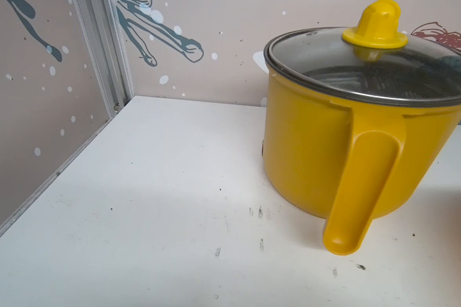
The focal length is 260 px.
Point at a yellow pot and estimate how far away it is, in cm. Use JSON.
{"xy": [352, 146], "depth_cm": 15.5}
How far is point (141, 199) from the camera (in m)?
0.277
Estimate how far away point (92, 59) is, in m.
0.427
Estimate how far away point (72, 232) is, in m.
0.246
